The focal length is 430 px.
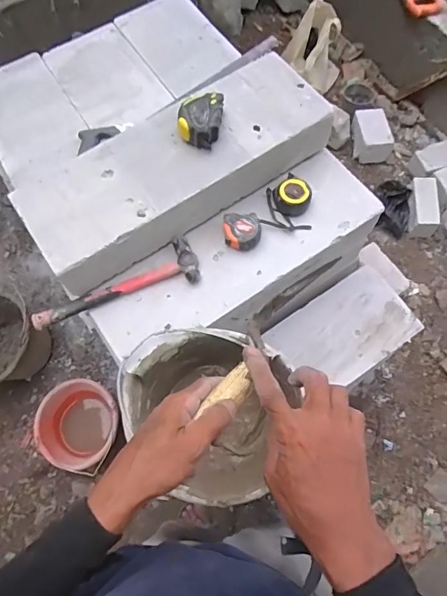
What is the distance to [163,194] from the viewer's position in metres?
0.724

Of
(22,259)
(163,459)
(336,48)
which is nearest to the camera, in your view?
(163,459)

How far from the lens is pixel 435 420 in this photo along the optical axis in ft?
4.250

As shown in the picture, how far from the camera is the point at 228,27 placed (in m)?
1.232

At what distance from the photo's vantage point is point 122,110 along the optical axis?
895 millimetres

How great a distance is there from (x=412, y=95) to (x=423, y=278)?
68.5 centimetres

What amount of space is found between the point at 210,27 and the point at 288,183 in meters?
0.442

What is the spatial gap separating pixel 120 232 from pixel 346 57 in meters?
1.401

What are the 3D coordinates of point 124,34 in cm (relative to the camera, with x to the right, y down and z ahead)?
(-21.9, -58.5, 96.2)

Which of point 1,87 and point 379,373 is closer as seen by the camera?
point 1,87

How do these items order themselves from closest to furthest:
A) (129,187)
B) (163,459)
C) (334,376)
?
(163,459)
(129,187)
(334,376)

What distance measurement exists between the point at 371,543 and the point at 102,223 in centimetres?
57.1

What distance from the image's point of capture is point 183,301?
771 mm

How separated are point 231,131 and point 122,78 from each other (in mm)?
331

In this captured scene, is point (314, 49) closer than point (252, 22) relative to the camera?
Yes

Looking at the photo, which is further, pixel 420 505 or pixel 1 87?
pixel 420 505

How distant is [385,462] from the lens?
1272 millimetres

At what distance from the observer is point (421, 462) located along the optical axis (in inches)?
50.12

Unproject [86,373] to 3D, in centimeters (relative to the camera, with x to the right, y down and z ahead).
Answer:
(-42.8, 23.6, 135.4)

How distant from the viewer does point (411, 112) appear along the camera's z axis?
157.3 cm

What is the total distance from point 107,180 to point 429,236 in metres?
1.118

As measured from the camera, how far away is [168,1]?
0.989 meters

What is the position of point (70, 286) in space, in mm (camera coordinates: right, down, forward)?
(-278, -22, 790)
